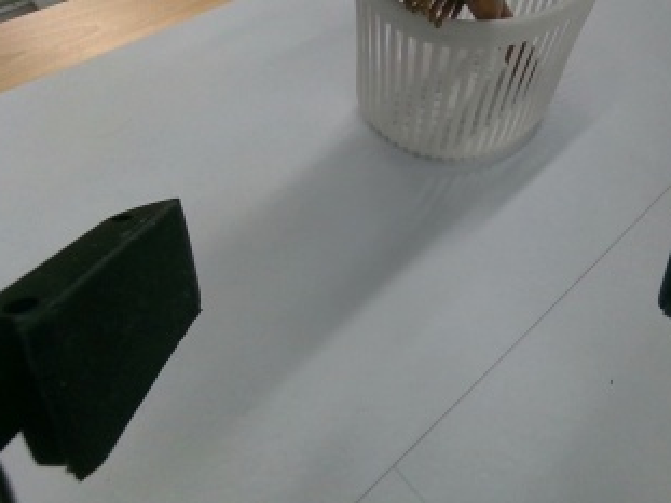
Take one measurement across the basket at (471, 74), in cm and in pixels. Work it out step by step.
Physical size ≈ 10.9 cm
Edge pixels: (357, 80), (557, 80)
Size in the image = 557 − 357 = 200 px
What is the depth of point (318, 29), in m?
0.328
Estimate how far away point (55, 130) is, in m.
0.262
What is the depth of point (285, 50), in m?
0.313
